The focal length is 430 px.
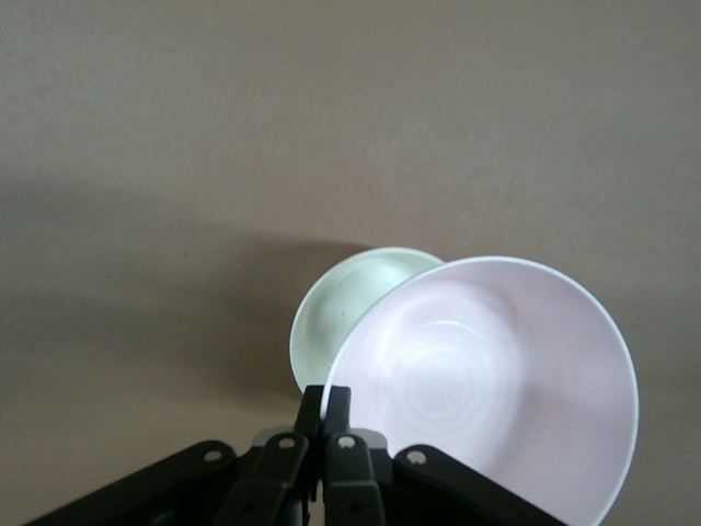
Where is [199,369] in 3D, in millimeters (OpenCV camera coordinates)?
(-103, 68, 284)

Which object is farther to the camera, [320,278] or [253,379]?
[253,379]

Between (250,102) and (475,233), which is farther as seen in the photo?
(475,233)

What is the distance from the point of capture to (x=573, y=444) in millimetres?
169

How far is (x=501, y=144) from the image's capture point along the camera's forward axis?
0.291 metres

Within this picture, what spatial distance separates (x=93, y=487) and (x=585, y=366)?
1.026ft

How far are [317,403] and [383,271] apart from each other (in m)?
0.142

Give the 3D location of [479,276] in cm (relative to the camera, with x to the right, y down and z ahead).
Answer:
(4.9, 0.3, 16.6)

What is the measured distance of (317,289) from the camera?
272 millimetres

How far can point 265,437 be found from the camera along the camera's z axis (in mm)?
126

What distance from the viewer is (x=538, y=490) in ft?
0.557

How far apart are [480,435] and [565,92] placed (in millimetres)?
240

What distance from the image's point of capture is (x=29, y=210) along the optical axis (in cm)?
25.1

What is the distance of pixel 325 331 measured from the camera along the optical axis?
0.276m

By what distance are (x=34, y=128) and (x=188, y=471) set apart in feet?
0.790

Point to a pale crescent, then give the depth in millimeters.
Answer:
[341,312], 276 millimeters

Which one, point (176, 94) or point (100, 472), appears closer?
point (176, 94)

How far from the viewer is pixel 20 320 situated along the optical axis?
26.1 cm
